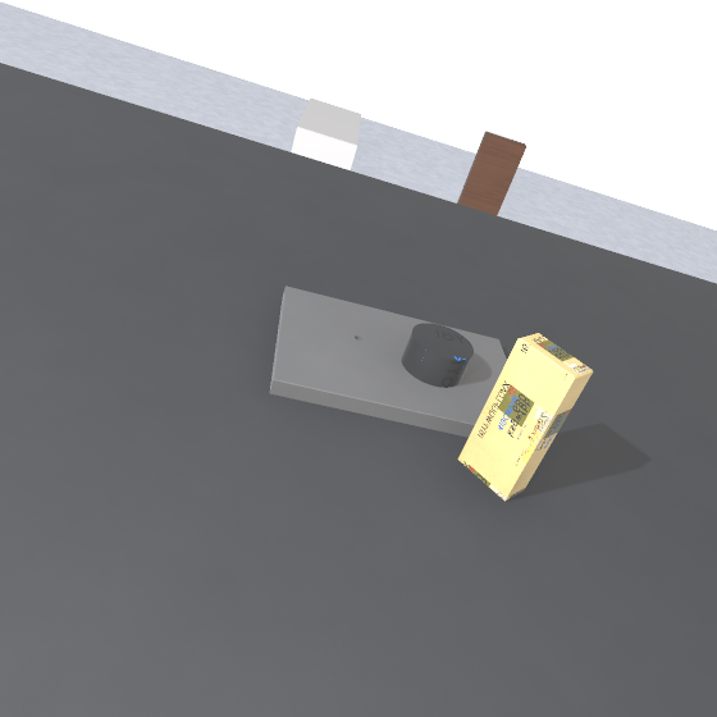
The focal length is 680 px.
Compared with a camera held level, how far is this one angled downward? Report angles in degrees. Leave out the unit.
31
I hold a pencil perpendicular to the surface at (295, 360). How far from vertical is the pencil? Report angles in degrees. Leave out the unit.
0
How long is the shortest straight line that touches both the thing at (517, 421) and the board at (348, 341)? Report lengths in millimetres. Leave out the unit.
11
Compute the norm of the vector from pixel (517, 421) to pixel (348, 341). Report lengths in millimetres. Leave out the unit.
126
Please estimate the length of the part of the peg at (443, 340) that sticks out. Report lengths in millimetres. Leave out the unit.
20
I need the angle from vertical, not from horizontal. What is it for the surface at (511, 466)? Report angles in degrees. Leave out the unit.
0
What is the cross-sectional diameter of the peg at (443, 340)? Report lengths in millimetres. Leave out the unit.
39
